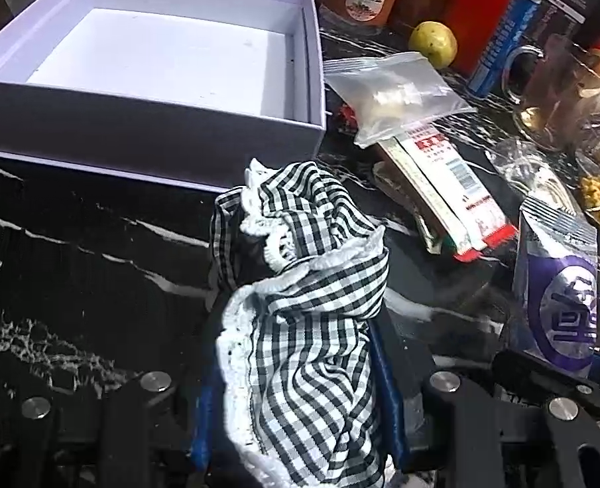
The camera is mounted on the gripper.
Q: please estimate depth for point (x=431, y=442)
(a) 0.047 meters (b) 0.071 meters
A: b
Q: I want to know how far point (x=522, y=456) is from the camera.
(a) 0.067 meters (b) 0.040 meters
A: a
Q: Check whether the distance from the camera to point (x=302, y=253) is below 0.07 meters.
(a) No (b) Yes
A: a
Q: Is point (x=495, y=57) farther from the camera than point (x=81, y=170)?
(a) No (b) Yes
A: b
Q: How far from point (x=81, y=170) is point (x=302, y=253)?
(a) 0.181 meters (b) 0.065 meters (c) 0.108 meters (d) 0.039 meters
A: a
